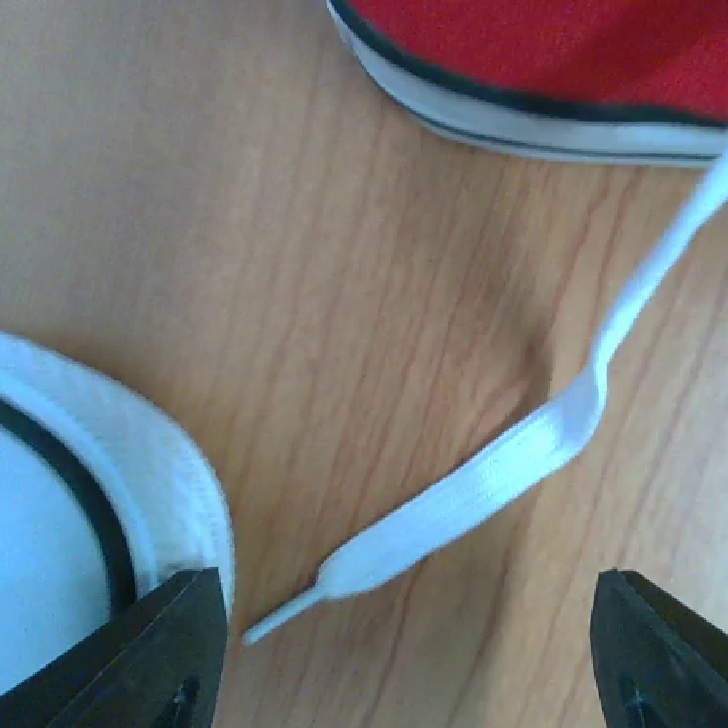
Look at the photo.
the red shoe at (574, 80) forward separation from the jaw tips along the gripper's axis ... 0.8 inches
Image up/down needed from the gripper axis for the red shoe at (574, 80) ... up
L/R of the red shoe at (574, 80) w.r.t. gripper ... right
